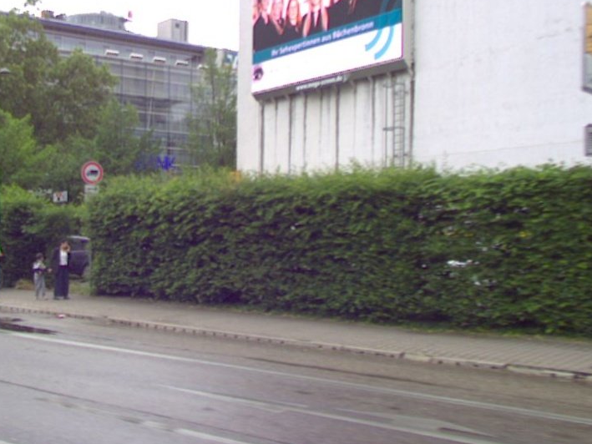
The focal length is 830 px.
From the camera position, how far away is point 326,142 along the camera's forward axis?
3736 cm

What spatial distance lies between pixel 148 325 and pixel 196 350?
3415 millimetres

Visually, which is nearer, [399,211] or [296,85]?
[399,211]

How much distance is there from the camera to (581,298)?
14.1m

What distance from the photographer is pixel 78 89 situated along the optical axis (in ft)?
180

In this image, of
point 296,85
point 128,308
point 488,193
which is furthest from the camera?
point 296,85

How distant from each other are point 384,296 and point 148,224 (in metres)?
6.43

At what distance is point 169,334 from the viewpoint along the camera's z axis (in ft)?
50.2

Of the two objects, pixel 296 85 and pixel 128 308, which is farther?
pixel 296 85

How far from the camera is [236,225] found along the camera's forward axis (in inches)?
712

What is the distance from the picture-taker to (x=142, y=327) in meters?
15.9

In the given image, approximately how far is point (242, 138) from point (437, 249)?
27.5 metres

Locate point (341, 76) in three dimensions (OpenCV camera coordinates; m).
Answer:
(1.82, -5.94, 35.89)

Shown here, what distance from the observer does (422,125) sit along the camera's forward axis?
3349cm

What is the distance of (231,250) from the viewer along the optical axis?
1820 centimetres

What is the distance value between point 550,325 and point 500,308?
2.59 ft

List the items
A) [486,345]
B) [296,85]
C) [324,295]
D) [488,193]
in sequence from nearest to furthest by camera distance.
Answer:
1. [486,345]
2. [488,193]
3. [324,295]
4. [296,85]

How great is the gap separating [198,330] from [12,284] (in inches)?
435

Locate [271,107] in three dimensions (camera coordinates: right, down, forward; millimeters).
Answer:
(-1214, -5302, 40226)

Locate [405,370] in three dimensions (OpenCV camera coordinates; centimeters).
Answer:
(141, 194, 1164)

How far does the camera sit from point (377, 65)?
34.4 metres

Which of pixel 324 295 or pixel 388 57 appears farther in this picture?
pixel 388 57

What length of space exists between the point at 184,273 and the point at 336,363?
7781 mm
